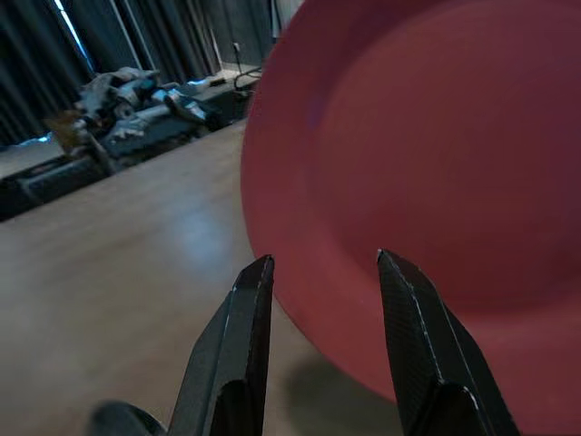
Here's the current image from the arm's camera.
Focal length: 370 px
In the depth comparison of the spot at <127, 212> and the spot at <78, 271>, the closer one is the spot at <78, 271>.
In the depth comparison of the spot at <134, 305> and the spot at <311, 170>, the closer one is the spot at <311, 170>.
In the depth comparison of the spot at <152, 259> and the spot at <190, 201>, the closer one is the spot at <152, 259>.
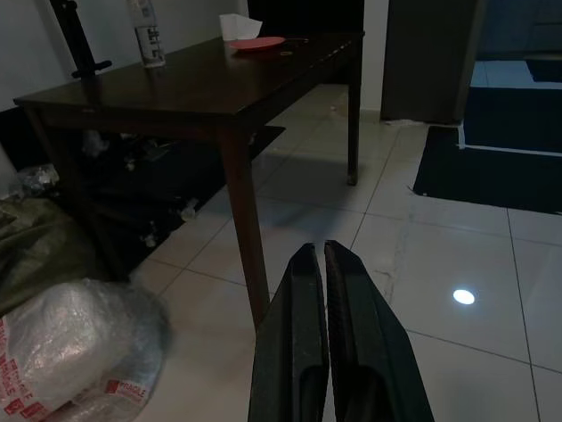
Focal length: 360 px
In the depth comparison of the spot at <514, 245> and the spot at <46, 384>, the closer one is the spot at <46, 384>.
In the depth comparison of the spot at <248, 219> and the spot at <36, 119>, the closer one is the spot at <248, 219>.
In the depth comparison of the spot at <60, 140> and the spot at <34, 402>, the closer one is the spot at <34, 402>.
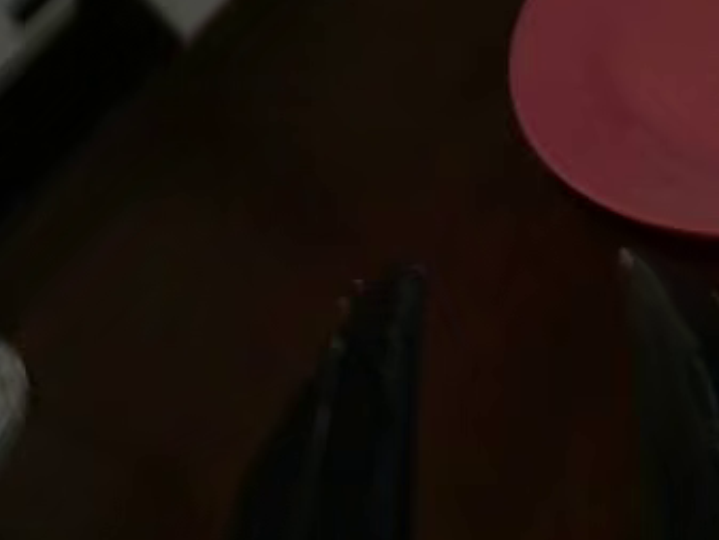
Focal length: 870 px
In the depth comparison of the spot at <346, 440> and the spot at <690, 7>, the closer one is the spot at <346, 440>.
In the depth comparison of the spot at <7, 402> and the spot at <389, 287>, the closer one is the spot at <389, 287>.
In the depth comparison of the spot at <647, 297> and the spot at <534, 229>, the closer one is the spot at <647, 297>.
